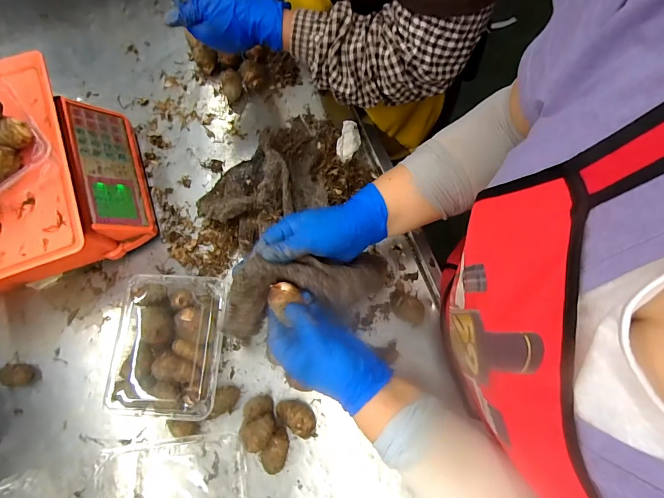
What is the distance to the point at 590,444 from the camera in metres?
0.183

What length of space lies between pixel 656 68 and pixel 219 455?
55.6 cm

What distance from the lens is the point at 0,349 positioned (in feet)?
1.715

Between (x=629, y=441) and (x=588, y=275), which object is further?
(x=588, y=275)

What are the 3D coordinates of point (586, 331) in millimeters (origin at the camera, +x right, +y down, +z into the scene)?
(145, 47, 206)

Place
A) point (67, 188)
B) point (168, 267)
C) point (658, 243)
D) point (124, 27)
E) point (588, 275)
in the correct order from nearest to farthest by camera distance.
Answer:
point (658, 243) < point (588, 275) < point (67, 188) < point (168, 267) < point (124, 27)

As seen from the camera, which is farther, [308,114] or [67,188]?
[308,114]

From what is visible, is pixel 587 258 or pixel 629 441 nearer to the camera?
pixel 629 441

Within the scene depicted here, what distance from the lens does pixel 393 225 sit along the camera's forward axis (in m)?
0.401

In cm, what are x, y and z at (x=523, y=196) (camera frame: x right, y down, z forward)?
(12.5, -3.4, 23.6)

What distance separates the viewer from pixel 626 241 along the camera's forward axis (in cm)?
18.1

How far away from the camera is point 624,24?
18.5cm

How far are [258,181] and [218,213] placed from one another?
0.270ft

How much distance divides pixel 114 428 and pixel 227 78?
0.545 metres

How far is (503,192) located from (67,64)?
0.749 metres

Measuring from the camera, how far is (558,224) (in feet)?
0.694

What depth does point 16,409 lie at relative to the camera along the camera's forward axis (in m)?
0.495

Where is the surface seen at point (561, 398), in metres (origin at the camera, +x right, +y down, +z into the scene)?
(0.126, 0.082, 0.197)

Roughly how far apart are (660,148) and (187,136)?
1.969 feet

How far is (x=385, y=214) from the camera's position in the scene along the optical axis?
0.390 metres

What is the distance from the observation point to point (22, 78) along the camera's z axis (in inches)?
19.00

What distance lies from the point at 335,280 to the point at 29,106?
1.540ft

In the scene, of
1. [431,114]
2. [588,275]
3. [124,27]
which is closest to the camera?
[588,275]
